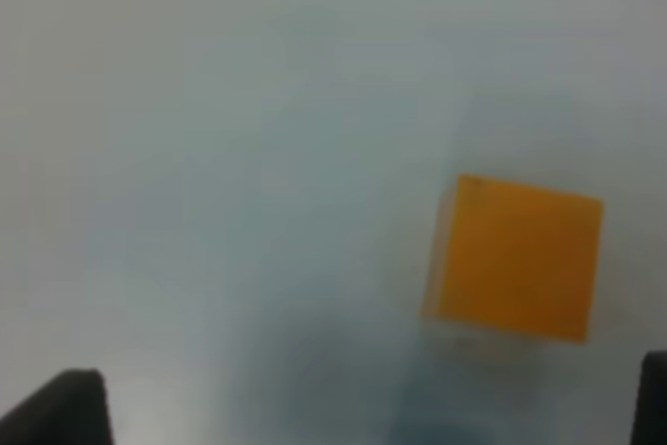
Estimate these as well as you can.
[INFO] hand lateral shift for the loose orange cube at (x=516, y=259): right 4.6 centimetres
[INFO] the loose orange cube at (x=516, y=259) forward separation from the gripper tips along the gripper's pointing direction: 7.7 centimetres
